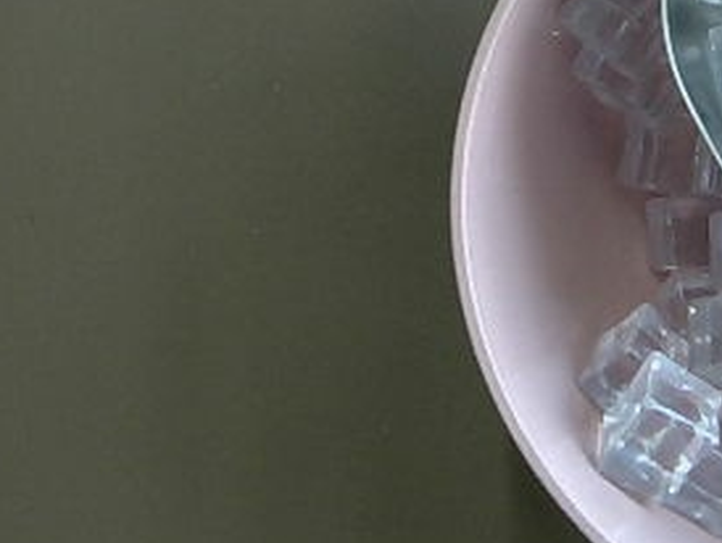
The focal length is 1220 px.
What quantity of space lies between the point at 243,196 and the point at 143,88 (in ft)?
0.158

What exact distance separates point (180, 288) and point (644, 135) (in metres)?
0.152

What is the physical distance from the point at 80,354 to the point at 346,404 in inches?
3.38

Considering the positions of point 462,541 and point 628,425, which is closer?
point 628,425

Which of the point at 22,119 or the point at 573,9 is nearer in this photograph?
the point at 573,9

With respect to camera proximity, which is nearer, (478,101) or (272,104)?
(478,101)

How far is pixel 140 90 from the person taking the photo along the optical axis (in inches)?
15.43

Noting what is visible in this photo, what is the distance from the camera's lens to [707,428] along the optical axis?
0.283m

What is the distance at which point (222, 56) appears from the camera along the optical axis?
385mm

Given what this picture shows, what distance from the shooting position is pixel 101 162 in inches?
15.55

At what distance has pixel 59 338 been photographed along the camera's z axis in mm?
398

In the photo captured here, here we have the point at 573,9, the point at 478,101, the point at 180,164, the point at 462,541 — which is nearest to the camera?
the point at 478,101

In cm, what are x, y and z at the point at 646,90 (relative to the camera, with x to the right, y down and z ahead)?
(7.4, -4.6, 30.7)

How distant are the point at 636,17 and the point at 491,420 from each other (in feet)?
0.430

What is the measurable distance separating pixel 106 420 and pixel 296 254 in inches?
3.04

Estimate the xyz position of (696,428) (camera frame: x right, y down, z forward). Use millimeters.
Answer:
(78, 37, 283)

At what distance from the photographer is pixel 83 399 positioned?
15.57 inches

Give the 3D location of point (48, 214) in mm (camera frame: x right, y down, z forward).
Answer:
(-97, -19, 399)

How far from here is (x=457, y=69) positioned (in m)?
0.366

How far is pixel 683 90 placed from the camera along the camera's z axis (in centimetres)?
25.8

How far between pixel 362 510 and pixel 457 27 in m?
0.146

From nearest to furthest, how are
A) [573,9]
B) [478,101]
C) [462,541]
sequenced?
[478,101]
[573,9]
[462,541]

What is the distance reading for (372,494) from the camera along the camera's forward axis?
37.1 cm
